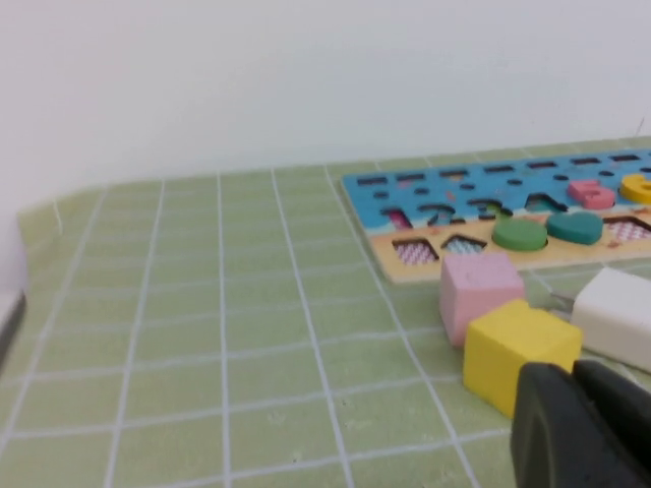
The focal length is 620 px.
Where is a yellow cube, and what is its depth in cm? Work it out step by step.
Position in the image: (516, 334)
Endpoints: (483, 398), (544, 311)
Span in the image = sqrt((544 - 483)^2 + (398 - 311)^2) = 106 px
Physical span: about 5.0 cm
Distance from the camera = focal length * physical span / span in the image = 620 * 5.0 / 106 = 29.2 cm
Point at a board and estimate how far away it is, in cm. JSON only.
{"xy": [419, 216], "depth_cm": 47.6}
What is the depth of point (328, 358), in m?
0.327
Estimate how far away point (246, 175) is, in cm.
58.4
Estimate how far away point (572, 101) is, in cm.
61.1
